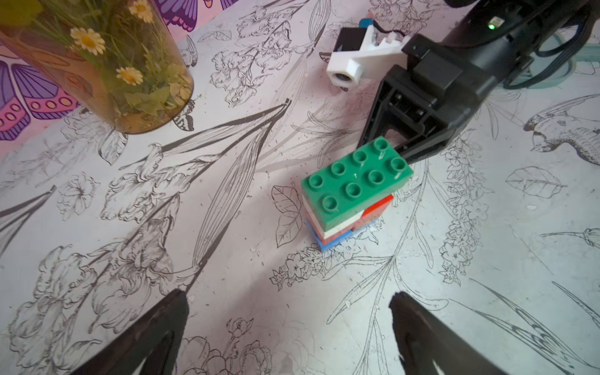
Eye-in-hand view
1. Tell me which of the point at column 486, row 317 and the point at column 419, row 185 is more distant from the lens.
the point at column 419, row 185
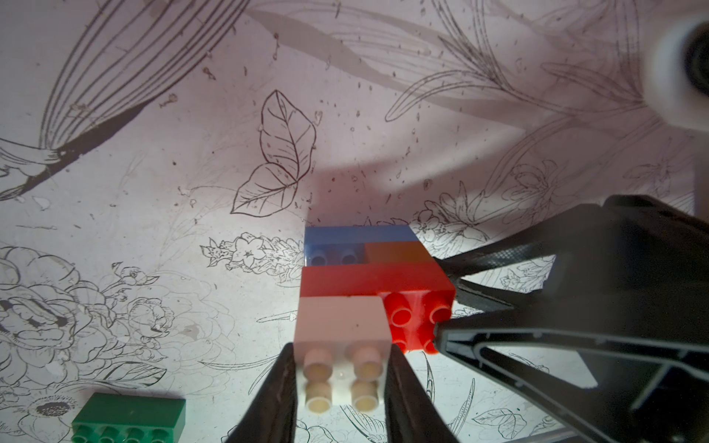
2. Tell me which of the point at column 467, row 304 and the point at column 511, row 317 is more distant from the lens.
the point at column 467, row 304
